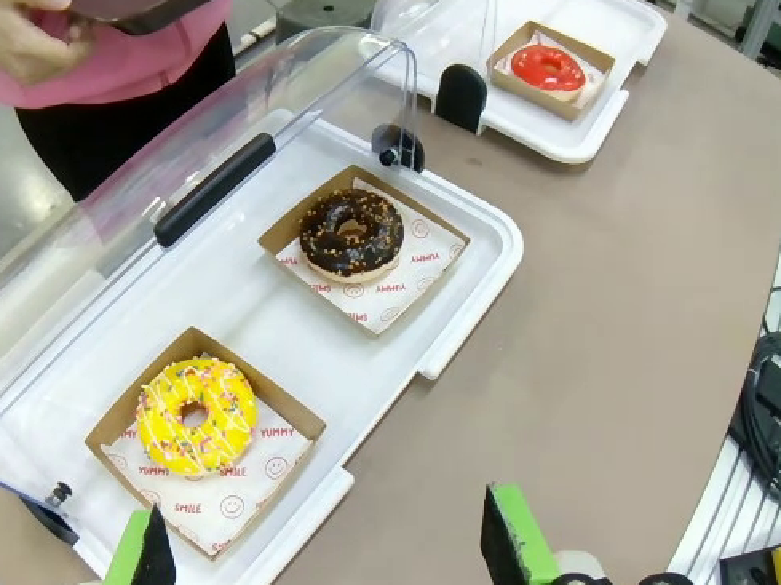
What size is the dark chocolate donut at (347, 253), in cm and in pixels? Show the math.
True size ≈ 9.0 cm
Edge pixels: (301, 233), (403, 233)
Size in the image = 403 - 301 = 102 px
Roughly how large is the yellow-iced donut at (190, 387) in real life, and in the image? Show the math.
True size ≈ 9.2 cm
Edge pixels: (138, 417), (256, 417)
Size in the image = 256 - 138 = 118 px
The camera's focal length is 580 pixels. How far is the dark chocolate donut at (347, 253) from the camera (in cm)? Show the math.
Distance from the camera = focal length · true size / size in the image = 580 · 9.0 / 102 = 51.2 cm
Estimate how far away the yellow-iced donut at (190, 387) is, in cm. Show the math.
Distance from the camera = focal length · true size / size in the image = 580 · 9.2 / 118 = 45.2 cm
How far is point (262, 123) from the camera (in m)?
0.351
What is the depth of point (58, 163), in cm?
79.9
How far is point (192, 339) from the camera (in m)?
0.463
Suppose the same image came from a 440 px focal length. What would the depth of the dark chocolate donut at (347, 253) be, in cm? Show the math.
Distance from the camera = focal length · true size / size in the image = 440 · 9.0 / 102 = 38.8 cm
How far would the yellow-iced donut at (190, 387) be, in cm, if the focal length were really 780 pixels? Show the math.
Distance from the camera = focal length · true size / size in the image = 780 · 9.2 / 118 = 60.8 cm
